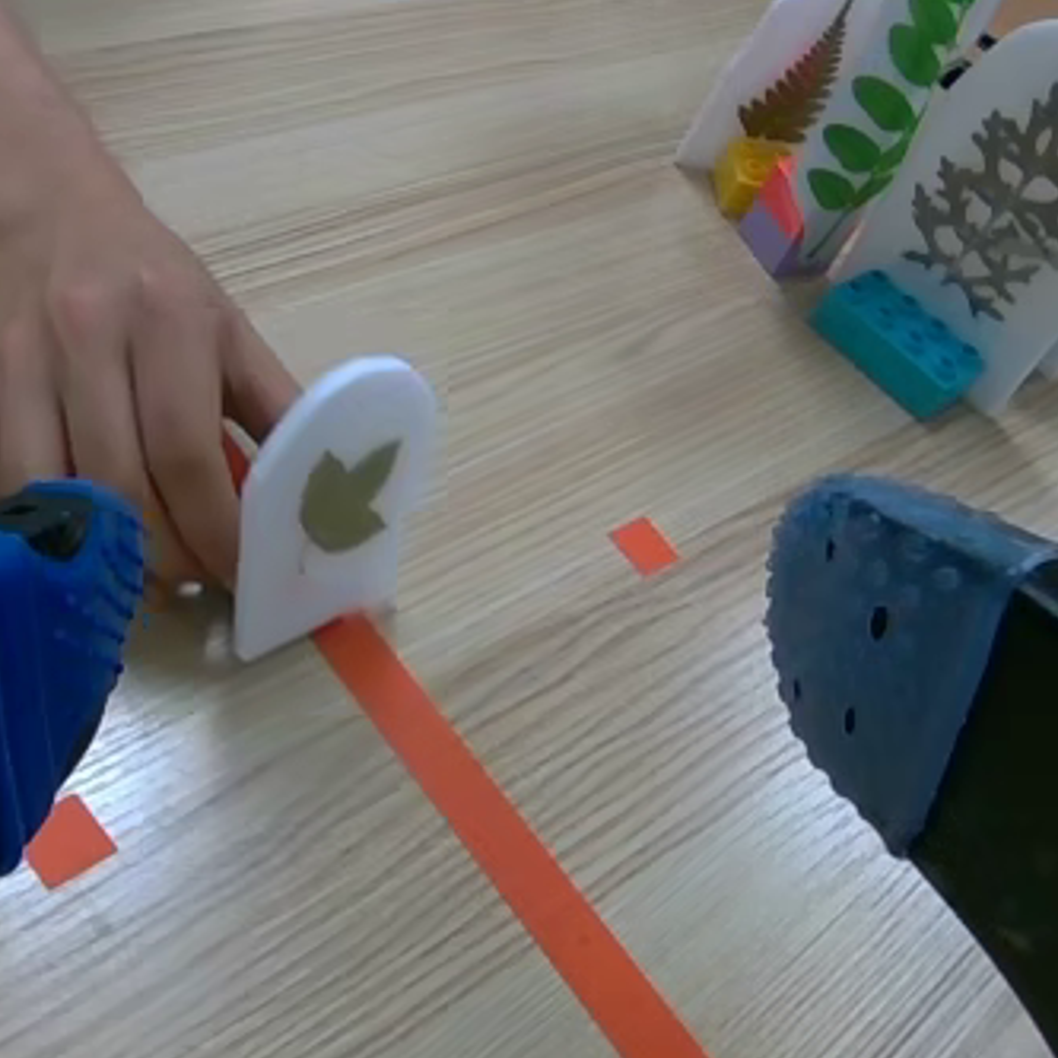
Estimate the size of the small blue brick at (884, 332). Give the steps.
Physical size ≈ 6.9 cm
Edge pixels: (832, 289), (961, 396)
Size in the image = sqrt((961 - 832)^2 + (396 - 289)^2) = 168 px
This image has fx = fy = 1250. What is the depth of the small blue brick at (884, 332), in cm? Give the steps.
Depth = focal length * physical size / size in the image = 1250 * 6.9 / 168 = 51.3 cm
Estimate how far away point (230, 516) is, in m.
0.345
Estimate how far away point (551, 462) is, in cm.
44.8
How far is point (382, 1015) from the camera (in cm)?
30.8
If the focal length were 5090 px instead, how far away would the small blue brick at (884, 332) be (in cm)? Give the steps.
Depth = focal length * physical size / size in the image = 5090 * 6.9 / 168 = 209.1 cm
